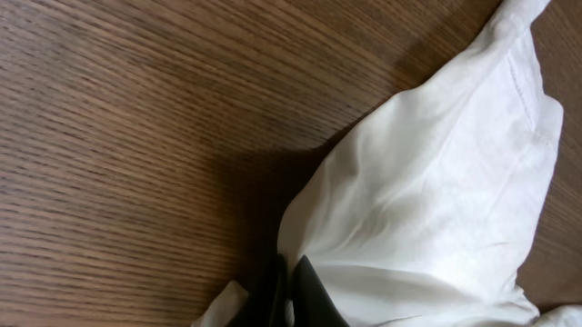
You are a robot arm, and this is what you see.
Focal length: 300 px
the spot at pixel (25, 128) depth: 0.080 m
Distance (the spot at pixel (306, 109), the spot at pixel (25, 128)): 0.085 m
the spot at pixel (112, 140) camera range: 0.090 m
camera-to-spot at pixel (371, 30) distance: 0.112 m
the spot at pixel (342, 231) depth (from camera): 0.128 m
